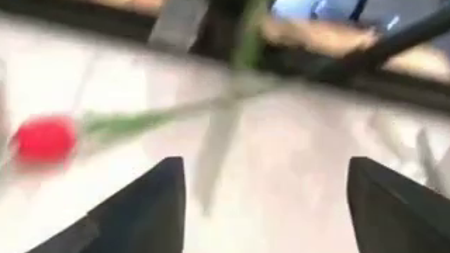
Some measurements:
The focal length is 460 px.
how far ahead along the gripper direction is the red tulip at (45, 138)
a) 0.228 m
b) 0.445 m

a

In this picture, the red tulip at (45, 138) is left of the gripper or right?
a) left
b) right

a

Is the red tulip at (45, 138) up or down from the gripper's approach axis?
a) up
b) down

b

